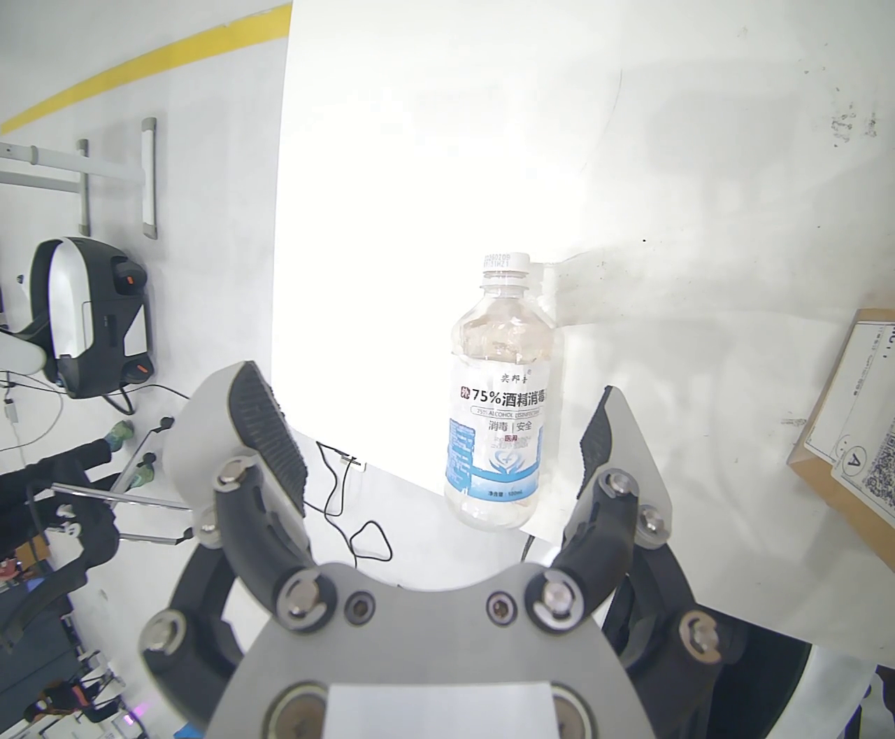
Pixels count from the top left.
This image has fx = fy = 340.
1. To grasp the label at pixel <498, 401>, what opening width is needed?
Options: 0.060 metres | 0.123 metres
0.060 metres
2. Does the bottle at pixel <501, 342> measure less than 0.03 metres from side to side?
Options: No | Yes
No
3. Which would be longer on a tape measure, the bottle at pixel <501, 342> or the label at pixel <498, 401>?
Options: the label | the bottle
the bottle
